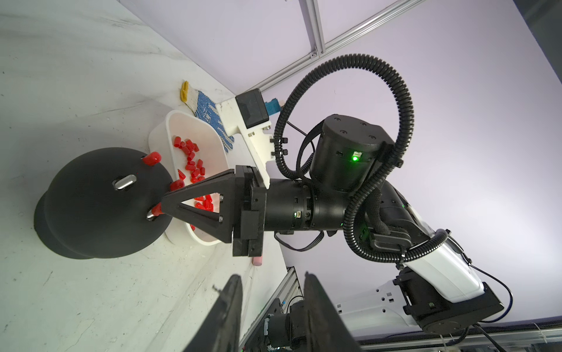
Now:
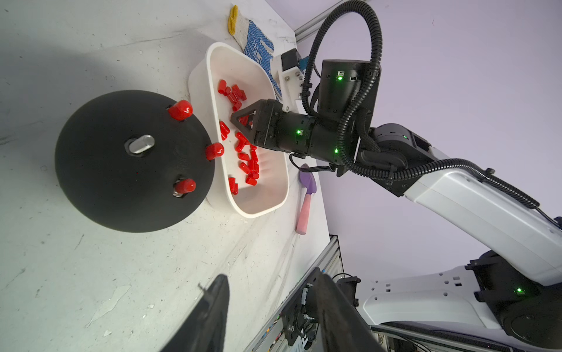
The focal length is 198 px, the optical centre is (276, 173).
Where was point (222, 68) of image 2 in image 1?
[177, 127]
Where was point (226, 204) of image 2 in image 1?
[186, 236]
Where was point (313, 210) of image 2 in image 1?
[267, 243]
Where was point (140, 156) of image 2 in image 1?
[123, 190]
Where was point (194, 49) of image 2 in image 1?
[152, 114]
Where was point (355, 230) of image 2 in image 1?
[309, 258]
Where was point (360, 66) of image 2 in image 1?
moved
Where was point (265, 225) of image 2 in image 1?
[223, 259]
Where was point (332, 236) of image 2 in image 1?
[289, 268]
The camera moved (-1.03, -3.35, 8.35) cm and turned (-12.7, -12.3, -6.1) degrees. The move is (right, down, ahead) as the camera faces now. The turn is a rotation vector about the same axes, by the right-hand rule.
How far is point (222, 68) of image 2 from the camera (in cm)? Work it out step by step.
In image 1: (177, 127)
Lens distortion: small, but non-square pixels can throw off triangulation
Depth by eye ~ 34.1 cm
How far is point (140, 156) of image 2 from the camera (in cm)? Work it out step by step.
In image 1: (123, 190)
Lens distortion: small
With the camera's turn undone = (123, 190) rotated by (12.7, 12.3, 6.1) degrees = (182, 134)
Parallax in x = 182 - 140 = 42 px
Pixels from centre = 182 - 276 = -94 px
Depth = (focal length * move right - pixels from centre * move ahead) / parallax = (198 * (-1.03) - (-94) * 8.35) / 42 = (-203.94 - (-784.9)) / 42 = 580.96 / 42 = 13.8 cm
